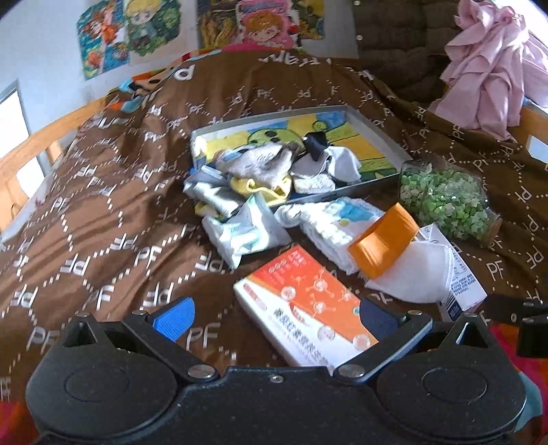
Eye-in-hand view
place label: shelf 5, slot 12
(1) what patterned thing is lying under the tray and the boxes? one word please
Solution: cloth
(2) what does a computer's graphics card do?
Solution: it handles the work of producing the images shown on the screen.
(3) Let me know the depth of the orange-and-white box at x=304, y=301. Answer in centimeters. Round it.
Solution: 22
(4) camera distance: the spot at x=343, y=178 less than the pale crumpled cloth at x=243, y=233? (yes/no)
Solution: No
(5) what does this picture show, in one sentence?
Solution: it shows a robot gripper in front of a patterned brown cloth with a tray of fabric pieces, a box and other odds and ends on it.
(6) Does the camera see the shallow picture-printed tray at x=373, y=126 at a greater distance than the spot at x=160, y=256? (yes/no)
Solution: Yes
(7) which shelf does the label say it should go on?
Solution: the label says it goes on shelf 5.
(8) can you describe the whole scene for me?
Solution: a brown cloth with a small white pattern is spread over a surface, with a tray of crumpled fabric pieces, a clear container of green bits and an orange and white box on it. dark gripper parts with blue pads reach in from the bottom, and colourful pictures hang on the wall at the back.
(9) When you look at this photo, can you tell me which of the two, the flat white cloth at x=417, y=274 or the orange roll at x=387, y=236, is positioned farther away from the camera that took it?
Solution: orange roll
